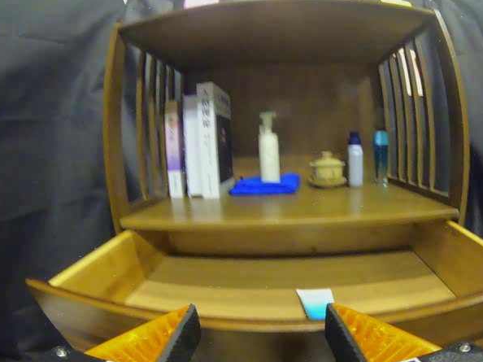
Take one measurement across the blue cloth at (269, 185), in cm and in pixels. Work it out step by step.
Physical size ≈ 14.3 cm
Endpoints: (231, 189), (299, 182)
Size in pixels = √((299 − 231)² + (189 − 182)²) = 68 px
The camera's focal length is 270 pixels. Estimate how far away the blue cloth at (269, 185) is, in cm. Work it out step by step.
Distance from the camera = focal length × physical size / size in pixels = 270 × 14.3 / 68 = 56.8 cm
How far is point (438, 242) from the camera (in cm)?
35.3
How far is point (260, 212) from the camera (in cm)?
40.9
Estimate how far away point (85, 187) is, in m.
0.858
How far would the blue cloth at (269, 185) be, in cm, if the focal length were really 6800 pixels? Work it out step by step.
Distance from the camera = focal length × physical size / size in pixels = 6800 × 14.3 / 68 = 1430.0 cm
